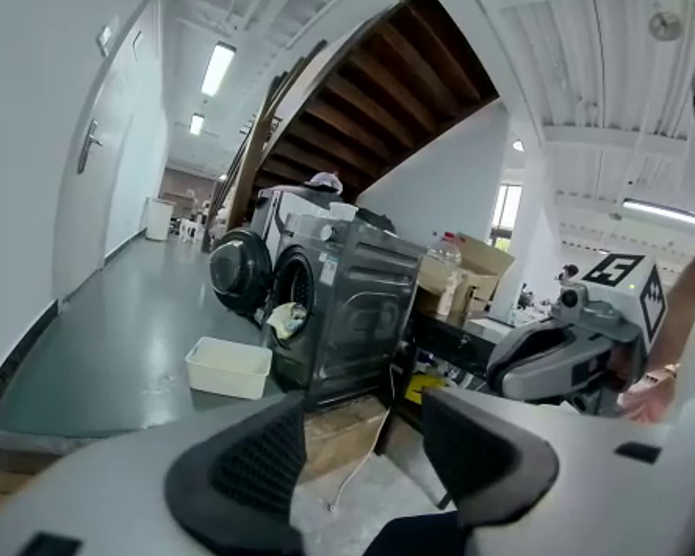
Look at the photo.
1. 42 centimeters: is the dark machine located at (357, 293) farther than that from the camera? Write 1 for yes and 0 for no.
1
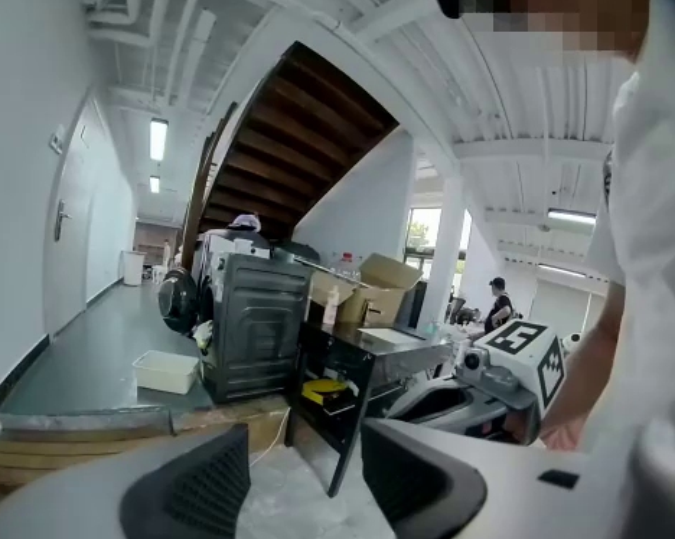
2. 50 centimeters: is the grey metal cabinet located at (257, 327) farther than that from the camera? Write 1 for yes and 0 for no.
1
